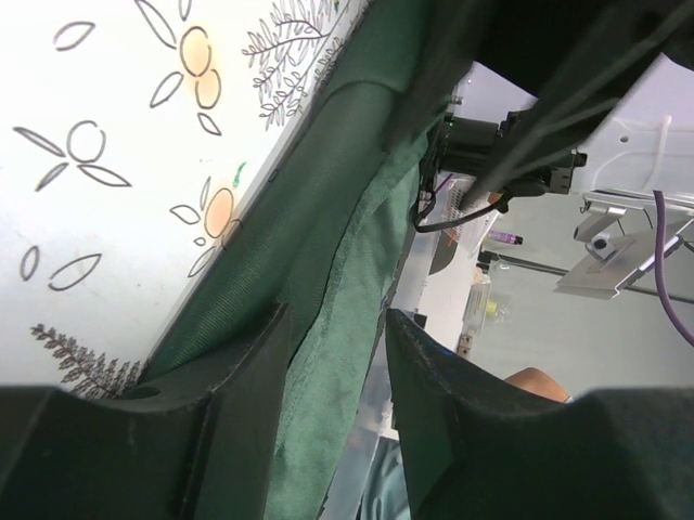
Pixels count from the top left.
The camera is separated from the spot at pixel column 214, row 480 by 2.6 inches.
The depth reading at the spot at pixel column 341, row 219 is 6.8 inches.
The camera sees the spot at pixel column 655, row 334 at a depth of 133.3 inches.
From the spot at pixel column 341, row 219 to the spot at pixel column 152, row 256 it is 3.7 inches.
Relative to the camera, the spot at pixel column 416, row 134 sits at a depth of 7.4 inches.
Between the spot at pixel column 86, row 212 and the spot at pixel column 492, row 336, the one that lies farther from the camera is the spot at pixel column 492, row 336.
